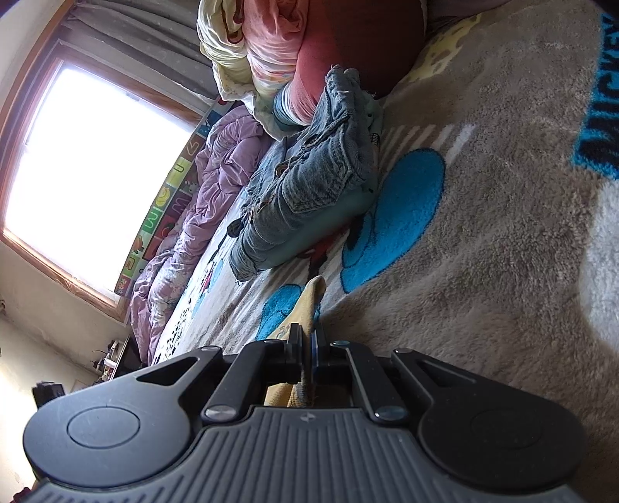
farther from camera (the surface at x=72, y=236 vs the surface at x=264, y=47) = surface at x=72, y=236
farther from camera (the surface at x=397, y=275 vs the surface at x=146, y=96) = surface at x=146, y=96
farther from camera (the surface at x=390, y=305 vs the surface at x=536, y=383) = surface at x=390, y=305
the surface at x=364, y=422 depth from viewpoint (cm) = 5.3
Distance (the surface at x=146, y=96, the surface at x=390, y=305) (cm) = 191.0
